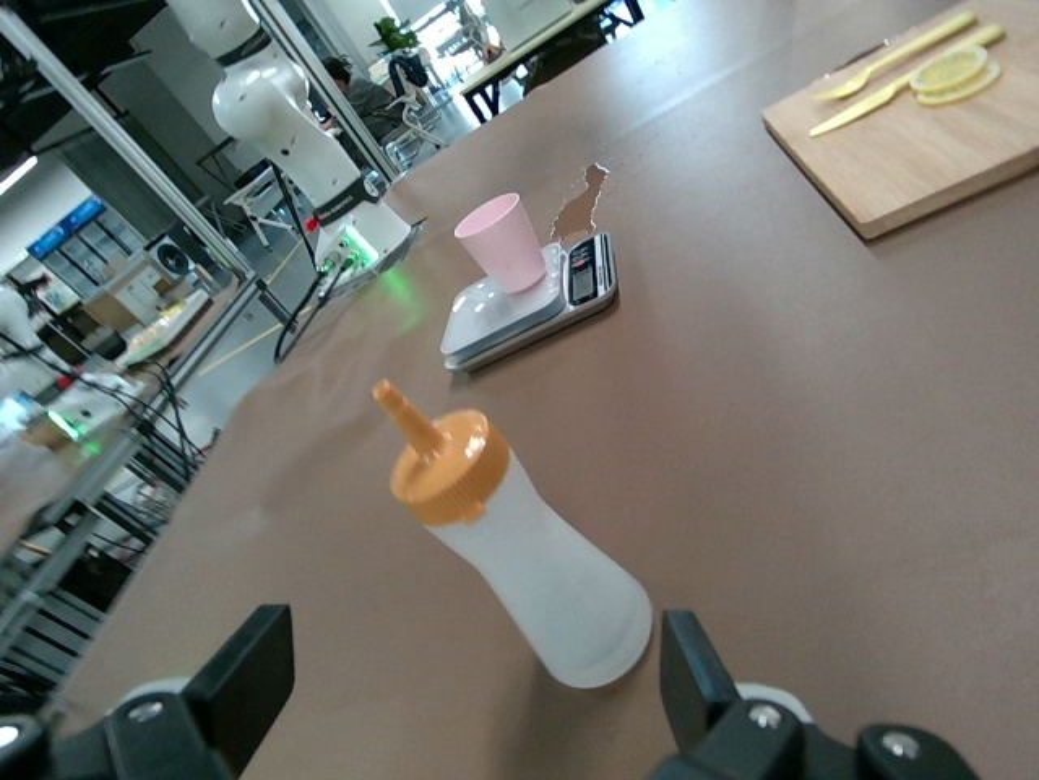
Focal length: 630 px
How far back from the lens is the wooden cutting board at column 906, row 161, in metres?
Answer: 0.499 metres
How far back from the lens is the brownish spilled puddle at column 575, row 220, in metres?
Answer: 0.842 metres
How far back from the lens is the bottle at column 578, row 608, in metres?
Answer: 0.289 metres
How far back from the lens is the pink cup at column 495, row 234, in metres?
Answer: 0.618 metres
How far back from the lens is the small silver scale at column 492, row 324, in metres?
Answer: 0.653 metres
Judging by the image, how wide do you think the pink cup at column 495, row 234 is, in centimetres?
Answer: 6.4 centimetres
